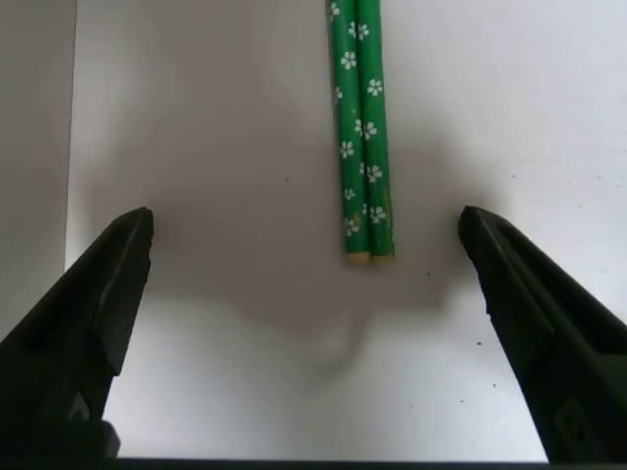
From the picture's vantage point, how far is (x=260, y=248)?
14.3cm

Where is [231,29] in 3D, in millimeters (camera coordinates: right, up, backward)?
(-27, 69, -140)

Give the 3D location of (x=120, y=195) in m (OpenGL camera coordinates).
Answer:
(-0.066, 0.014, -0.140)

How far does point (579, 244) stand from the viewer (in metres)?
0.141

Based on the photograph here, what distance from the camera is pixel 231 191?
142 mm

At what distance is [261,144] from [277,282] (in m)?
0.047

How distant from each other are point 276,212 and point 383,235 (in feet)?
0.119

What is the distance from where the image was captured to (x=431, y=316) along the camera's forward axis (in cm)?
14.4

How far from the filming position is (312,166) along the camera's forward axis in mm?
145

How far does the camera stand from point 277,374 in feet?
0.465

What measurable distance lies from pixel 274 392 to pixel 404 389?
0.043 meters

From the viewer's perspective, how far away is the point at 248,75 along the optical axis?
0.141 metres

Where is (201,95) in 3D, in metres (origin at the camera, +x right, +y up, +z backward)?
(-0.038, 0.047, -0.140)

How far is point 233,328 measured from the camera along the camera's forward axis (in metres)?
0.140

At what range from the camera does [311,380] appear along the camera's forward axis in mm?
142

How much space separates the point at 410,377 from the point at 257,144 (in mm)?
93

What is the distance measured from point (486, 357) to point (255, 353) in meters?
0.077

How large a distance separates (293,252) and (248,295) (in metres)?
0.021
